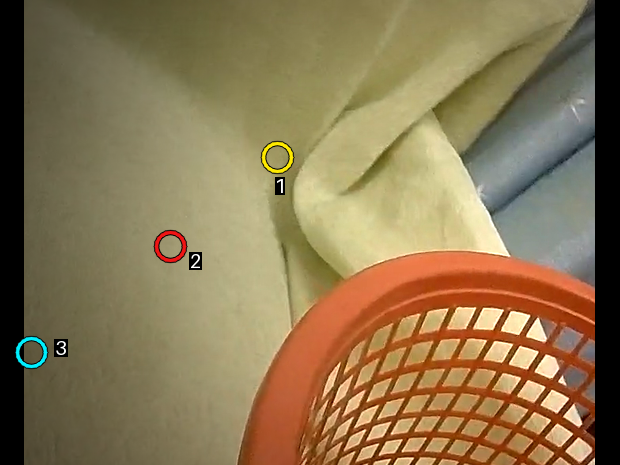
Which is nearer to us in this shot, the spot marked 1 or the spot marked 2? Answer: The spot marked 2
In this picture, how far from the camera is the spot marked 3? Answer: Approximately 21.1 cm
